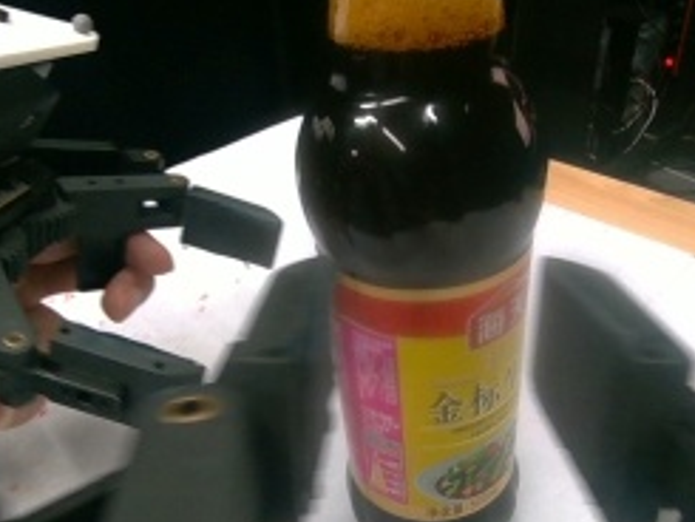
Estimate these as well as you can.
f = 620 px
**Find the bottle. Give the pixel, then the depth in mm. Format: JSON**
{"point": [426, 302], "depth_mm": 154}

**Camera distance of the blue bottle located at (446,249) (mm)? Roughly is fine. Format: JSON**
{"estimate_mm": null}

